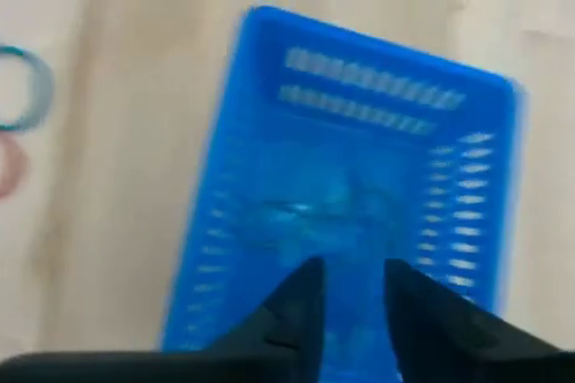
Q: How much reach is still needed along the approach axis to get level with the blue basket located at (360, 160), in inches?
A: about 3.7in
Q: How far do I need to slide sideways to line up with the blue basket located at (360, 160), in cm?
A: 1.0cm right
